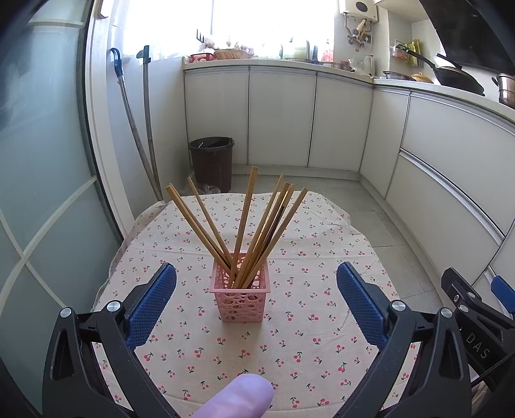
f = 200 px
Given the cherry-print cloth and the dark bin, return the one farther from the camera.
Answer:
the dark bin
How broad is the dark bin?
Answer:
approx. 216 mm
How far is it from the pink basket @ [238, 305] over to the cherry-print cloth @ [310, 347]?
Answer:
approx. 136 mm
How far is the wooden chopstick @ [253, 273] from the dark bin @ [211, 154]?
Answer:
approx. 819 mm
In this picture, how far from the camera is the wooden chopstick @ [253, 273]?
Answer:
approx. 279 mm
